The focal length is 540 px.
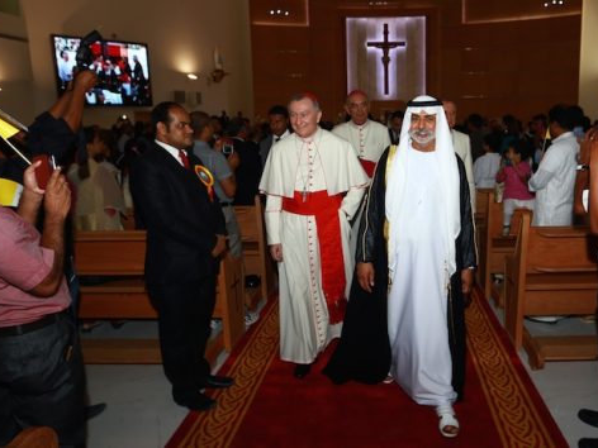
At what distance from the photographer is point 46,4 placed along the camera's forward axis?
376 inches

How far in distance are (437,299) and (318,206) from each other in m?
1.10

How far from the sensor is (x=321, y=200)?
3750 millimetres

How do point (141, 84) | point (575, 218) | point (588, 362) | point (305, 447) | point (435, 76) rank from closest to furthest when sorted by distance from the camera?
point (305, 447) < point (588, 362) < point (575, 218) < point (141, 84) < point (435, 76)

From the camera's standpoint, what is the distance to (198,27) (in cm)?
1416

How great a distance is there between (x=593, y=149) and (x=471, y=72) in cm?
1435

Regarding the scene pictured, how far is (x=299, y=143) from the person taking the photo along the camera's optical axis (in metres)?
3.78

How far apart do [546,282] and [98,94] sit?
30.7 feet

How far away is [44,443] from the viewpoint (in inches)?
69.2

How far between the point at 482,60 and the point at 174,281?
14260 millimetres

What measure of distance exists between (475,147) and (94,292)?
686cm

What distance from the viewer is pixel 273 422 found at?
3.27 metres

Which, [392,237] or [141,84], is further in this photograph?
[141,84]

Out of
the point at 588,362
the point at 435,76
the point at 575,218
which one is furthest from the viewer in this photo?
the point at 435,76

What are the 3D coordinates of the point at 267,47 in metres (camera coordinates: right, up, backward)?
(-0.90, 5.29, -16.32)

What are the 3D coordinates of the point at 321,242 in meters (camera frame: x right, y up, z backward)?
(0.16, -0.13, -3.77)

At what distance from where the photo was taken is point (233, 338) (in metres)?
4.39

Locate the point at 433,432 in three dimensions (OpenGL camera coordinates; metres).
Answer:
(0.77, -1.19, -3.00)

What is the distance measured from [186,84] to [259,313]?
9977 mm

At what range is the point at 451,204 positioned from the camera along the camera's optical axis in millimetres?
2960

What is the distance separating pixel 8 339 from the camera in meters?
2.23

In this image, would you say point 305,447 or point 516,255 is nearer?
point 305,447

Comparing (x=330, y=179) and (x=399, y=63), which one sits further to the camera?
(x=399, y=63)
